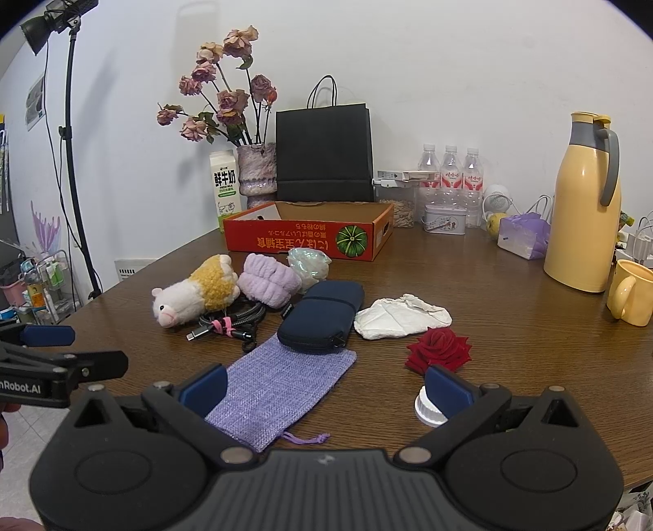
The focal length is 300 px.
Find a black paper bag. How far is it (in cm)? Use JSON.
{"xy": [325, 144], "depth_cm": 70.8}
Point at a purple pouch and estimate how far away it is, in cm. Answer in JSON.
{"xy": [277, 382], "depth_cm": 26.6}
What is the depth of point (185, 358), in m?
0.30
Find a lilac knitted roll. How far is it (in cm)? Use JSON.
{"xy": [266, 281], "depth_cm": 37.7}
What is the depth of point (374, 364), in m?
0.29
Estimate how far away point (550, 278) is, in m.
0.45
